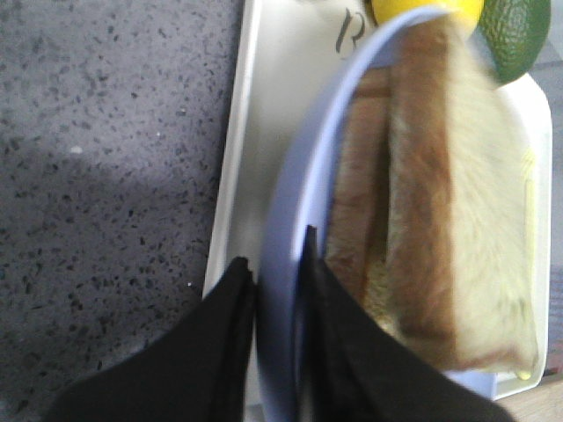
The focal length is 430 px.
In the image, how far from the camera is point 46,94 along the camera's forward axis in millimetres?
130

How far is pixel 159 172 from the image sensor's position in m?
0.15

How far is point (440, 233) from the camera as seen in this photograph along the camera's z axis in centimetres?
12.7

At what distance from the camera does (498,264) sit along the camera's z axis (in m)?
0.14

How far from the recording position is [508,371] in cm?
15.1

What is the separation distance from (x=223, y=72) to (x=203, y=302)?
111mm

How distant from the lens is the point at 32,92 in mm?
128

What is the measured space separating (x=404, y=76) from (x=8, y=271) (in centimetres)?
13.4

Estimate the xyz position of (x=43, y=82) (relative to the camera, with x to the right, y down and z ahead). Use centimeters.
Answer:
(-7.1, -3.3, 13.0)

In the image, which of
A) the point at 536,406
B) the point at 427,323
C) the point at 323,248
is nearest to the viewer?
the point at 427,323

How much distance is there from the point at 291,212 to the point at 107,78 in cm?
7.9

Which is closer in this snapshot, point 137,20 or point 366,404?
point 366,404

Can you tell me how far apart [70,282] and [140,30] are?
0.09 metres

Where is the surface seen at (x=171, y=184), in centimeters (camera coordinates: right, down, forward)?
(-4.0, -0.3, 15.7)

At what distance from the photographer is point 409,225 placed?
13.1cm

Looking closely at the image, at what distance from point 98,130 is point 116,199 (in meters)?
0.02

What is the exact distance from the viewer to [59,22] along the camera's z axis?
13.4 centimetres

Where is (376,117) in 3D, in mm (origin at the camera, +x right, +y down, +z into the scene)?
(33, -26, 152)

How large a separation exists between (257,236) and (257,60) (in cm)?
7.7

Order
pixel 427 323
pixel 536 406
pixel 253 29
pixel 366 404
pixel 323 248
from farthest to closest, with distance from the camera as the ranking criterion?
1. pixel 536 406
2. pixel 253 29
3. pixel 323 248
4. pixel 427 323
5. pixel 366 404

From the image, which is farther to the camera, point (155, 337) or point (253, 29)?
point (253, 29)

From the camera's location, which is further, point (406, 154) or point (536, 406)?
point (536, 406)

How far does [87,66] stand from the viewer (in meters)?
0.14
